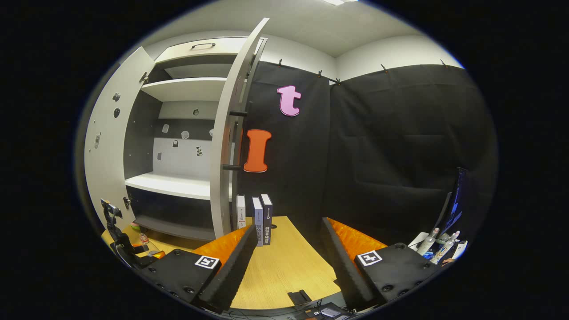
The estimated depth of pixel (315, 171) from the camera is 1.108 m.
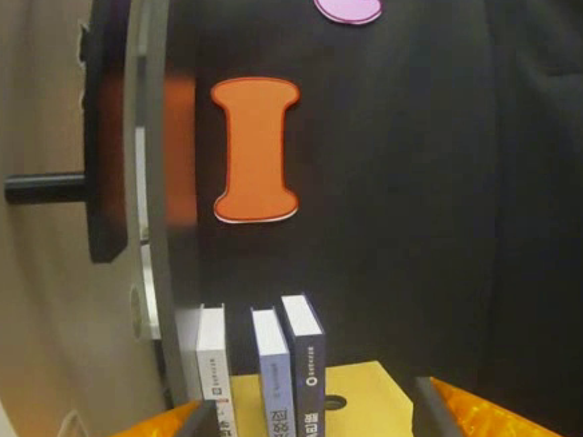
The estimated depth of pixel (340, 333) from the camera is 0.936 m.
